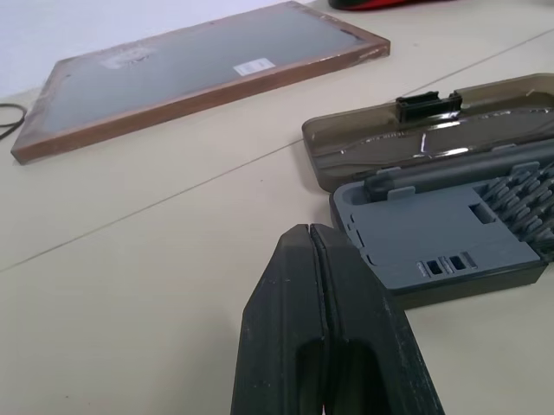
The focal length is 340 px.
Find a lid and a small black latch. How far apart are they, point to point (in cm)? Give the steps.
Lid: pixel (424, 129), depth ≈ 23.5 cm
Small black latch: pixel (424, 105), depth ≈ 23.6 cm
Difference across the image ≈ 1.6 cm
Depth difference = 23.6 - 23.5 = 0.1 cm
Distance = √(difference across the image² + depth difference²) = √(1.6² + 0.1²) = 1.6 cm
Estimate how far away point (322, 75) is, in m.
0.348
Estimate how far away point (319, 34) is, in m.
0.411
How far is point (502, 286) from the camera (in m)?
0.143
